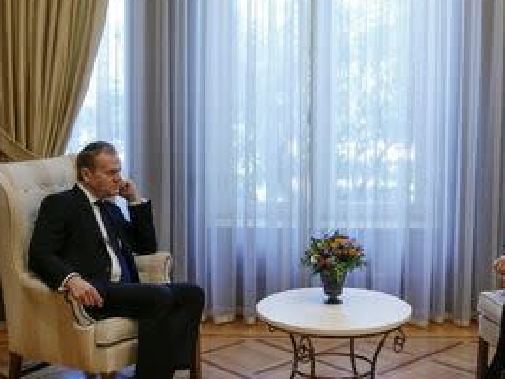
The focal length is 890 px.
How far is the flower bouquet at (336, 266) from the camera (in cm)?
329.7
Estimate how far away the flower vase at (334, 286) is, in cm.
332.2
